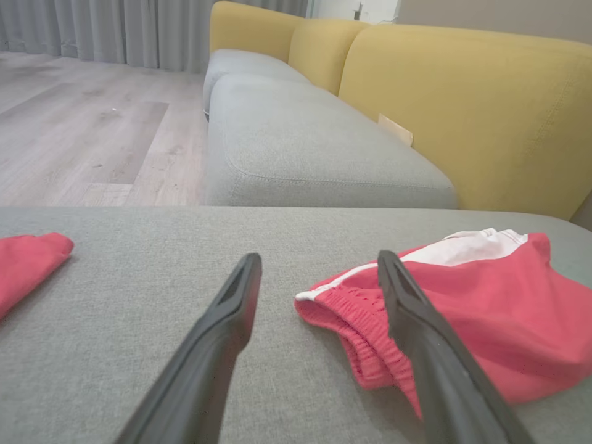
Identify the one closer to the camera: the surface at (15, 41) or the surface at (159, 193).

surface at (159, 193)

How far away does the surface at (327, 268) sit from the point where this was shot? Measure in centimetres. A rough figure will do. Leave out the unit.

28

What's the 3D distance the surface at (315, 133) to the surface at (15, 41)? Measure in centimetres. A rough figure will do. Leave out the unit.

374

depth of the surface at (315, 133)
Measure in centimetres. A rough figure will do. Leave out the unit.

73

The surface at (587, 314) — depth? Measure in centimetres. A rough figure will do. Leave out the unit.

22

The surface at (552, 230) is how far from the camera? Measure in centimetres. A rough figure will do. Leave out the unit.

47

What's the camera depth reading for the surface at (263, 30)? Measure in centimetres. A rough figure will do. Leave out the unit.

249

What is the distance between the surface at (159, 193) and the surface at (263, 30), measured point to point? Measure in centimetres. A rough figure will do. Leave out the unit.

200

